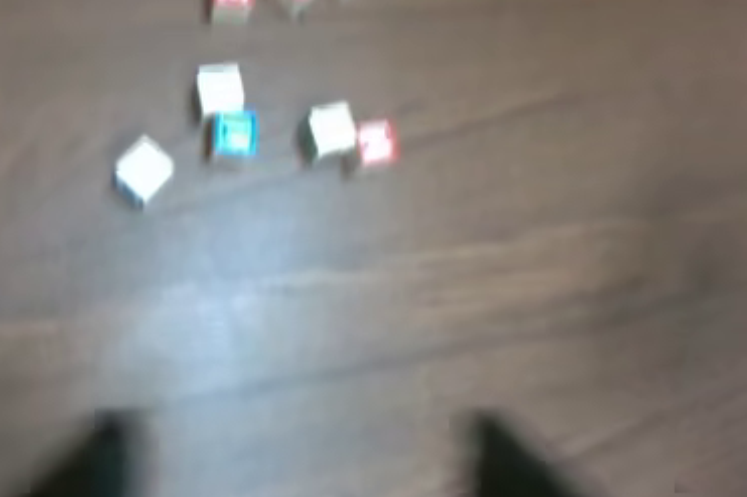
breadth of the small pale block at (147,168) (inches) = 1.5
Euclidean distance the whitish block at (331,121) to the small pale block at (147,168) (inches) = 5.5
